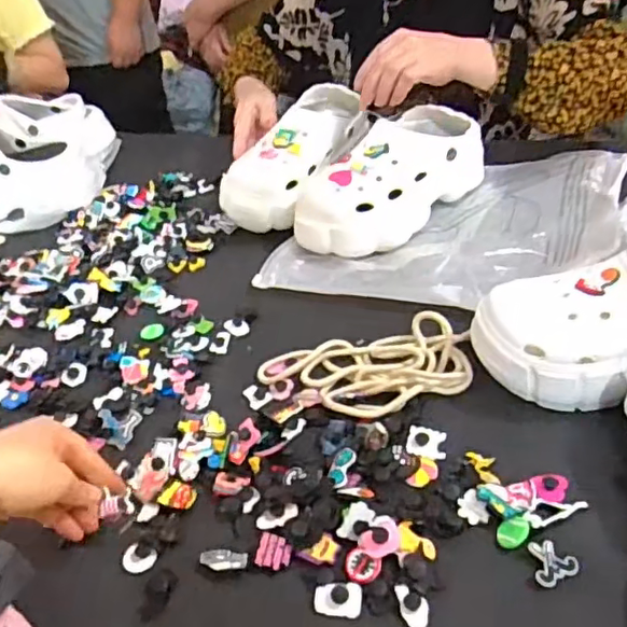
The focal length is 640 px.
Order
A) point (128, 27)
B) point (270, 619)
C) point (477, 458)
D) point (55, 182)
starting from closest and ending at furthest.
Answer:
1. point (270, 619)
2. point (477, 458)
3. point (55, 182)
4. point (128, 27)

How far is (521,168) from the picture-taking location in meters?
0.808

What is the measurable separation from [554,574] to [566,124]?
578 mm

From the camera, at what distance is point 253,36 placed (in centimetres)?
107.0

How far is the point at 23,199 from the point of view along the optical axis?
0.868 meters

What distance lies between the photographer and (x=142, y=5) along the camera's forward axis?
1.620 m

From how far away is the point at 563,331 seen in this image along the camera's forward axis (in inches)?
19.59

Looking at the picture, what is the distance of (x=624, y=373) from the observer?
49.5cm

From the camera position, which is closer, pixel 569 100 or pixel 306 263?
pixel 306 263

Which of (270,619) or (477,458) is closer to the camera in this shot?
(270,619)

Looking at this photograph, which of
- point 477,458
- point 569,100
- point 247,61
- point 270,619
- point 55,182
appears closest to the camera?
point 270,619

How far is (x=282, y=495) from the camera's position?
489 mm

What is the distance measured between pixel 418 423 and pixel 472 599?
0.153m

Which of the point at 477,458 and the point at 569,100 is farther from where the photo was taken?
the point at 569,100

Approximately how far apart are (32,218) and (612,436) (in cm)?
75.3

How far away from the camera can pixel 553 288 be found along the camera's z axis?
0.520m

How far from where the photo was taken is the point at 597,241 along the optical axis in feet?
2.029

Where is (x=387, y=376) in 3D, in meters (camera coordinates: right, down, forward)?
(0.066, 0.056, 0.574)

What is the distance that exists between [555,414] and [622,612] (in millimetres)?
167

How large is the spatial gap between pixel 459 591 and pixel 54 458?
27.9 centimetres

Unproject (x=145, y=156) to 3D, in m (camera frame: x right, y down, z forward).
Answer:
(-0.264, -0.247, 1.016)

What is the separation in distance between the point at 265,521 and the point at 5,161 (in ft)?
2.083

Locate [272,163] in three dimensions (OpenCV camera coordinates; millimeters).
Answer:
(-50, -180, 771)
